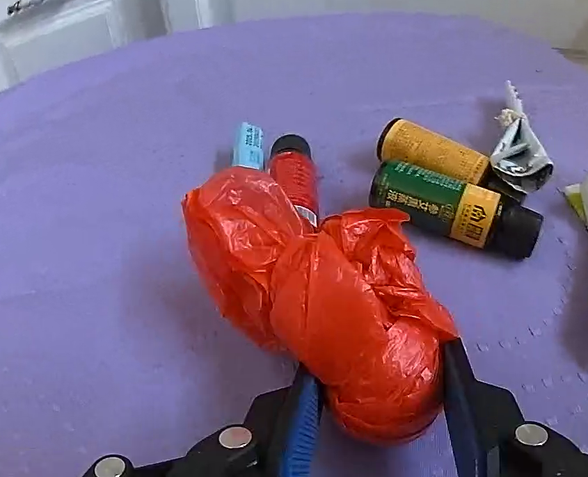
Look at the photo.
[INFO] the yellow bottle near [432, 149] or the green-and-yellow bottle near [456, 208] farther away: The yellow bottle.
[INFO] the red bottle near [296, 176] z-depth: 0.171 m.
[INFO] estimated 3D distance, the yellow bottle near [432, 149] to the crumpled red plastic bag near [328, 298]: 0.107 m.
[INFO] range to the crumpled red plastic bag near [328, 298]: 0.098 m.
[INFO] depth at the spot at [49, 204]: 0.215 m.
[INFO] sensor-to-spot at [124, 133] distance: 0.254 m.
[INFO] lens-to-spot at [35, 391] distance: 0.138 m.
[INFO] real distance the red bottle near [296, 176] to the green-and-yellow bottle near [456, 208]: 0.064 m.
